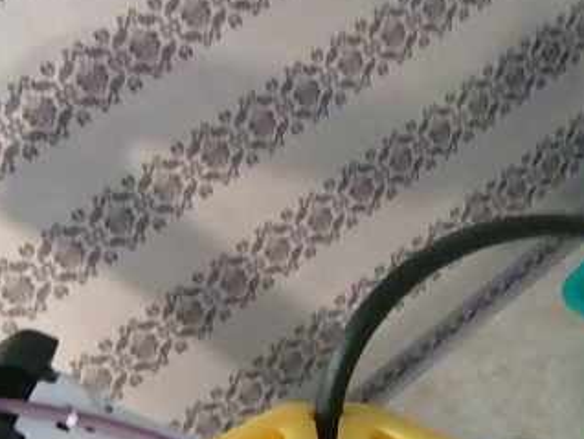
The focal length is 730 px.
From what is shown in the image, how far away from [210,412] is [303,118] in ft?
1.164

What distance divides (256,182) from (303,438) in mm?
711

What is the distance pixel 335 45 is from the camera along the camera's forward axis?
2.533ft

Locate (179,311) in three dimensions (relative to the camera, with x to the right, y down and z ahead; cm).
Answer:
(-12.2, 9.9, 80.1)

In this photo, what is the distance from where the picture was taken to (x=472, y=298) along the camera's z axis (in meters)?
0.942

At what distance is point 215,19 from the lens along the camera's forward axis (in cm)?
71.8

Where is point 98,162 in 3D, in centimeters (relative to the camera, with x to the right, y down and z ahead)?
(-19.2, -5.7, 72.2)

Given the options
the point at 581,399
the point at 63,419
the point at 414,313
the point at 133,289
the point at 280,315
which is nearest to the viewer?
the point at 63,419

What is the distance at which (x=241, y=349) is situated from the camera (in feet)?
2.769

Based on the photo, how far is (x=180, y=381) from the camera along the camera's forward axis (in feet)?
2.717

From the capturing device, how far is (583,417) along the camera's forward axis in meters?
0.691

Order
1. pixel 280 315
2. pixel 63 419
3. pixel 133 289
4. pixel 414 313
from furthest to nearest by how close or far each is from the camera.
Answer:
1. pixel 414 313
2. pixel 280 315
3. pixel 133 289
4. pixel 63 419

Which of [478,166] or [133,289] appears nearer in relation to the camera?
[133,289]

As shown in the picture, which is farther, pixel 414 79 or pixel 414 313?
pixel 414 313

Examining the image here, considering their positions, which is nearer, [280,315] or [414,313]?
[280,315]

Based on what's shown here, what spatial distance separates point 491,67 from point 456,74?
49 mm

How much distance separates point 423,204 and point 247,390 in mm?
304

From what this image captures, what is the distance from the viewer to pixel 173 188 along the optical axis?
757mm

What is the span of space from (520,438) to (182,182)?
423 mm

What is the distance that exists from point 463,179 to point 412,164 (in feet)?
0.256

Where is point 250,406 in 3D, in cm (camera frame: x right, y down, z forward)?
(-4.8, 22.0, 87.1)

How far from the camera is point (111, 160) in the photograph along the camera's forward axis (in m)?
0.726

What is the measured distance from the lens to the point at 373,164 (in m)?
0.834
